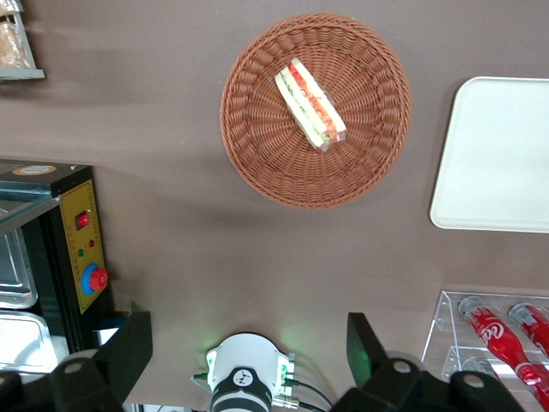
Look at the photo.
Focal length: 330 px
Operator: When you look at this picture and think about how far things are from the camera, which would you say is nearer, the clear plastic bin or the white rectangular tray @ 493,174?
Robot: the white rectangular tray
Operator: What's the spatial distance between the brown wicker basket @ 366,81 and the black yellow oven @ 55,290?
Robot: 24.4 in
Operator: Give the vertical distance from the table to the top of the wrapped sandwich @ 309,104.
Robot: 5.2 in
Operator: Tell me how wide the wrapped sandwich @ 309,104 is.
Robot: 2.0 in
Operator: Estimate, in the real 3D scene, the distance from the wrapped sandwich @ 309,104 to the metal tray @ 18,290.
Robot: 23.6 in
